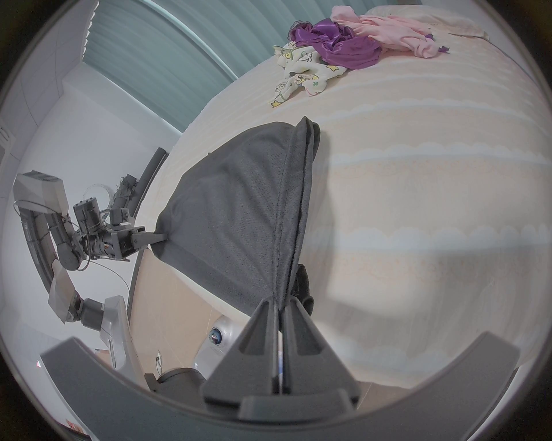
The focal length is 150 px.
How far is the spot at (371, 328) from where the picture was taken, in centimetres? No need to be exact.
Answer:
It's roughly 7 cm from the lens.
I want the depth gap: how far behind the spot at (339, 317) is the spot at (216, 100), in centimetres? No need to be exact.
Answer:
Roughly 79 cm.
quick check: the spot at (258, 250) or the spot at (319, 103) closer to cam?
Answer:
The spot at (258, 250) is in front.
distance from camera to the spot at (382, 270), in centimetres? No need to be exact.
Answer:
Looks like 8 cm.
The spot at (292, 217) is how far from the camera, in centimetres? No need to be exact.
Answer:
I'd say 10 cm.
